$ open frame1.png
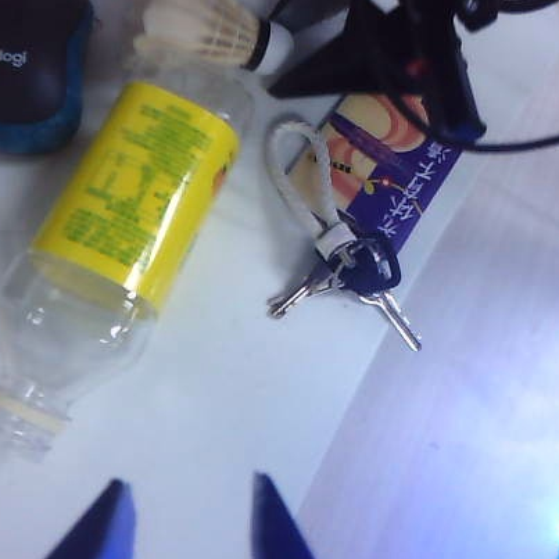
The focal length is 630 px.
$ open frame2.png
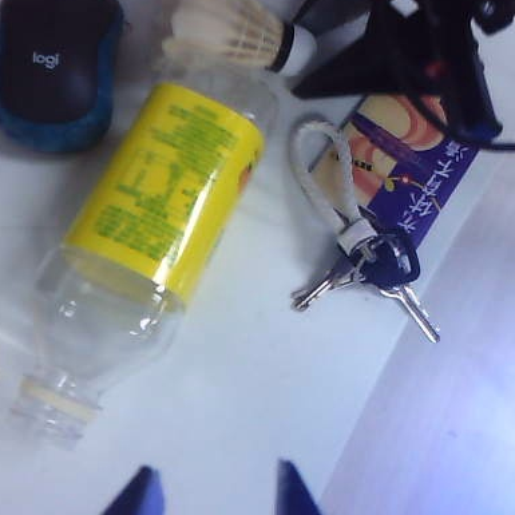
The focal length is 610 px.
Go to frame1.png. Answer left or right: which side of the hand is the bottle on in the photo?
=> left
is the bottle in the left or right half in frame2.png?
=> left
